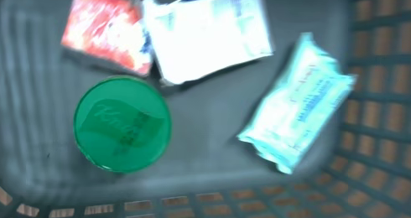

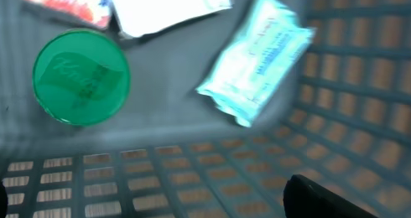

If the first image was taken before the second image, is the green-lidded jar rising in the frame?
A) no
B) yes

B) yes

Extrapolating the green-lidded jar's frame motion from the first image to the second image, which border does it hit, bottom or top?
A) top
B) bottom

A) top

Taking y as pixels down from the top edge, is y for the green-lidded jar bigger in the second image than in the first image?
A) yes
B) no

B) no

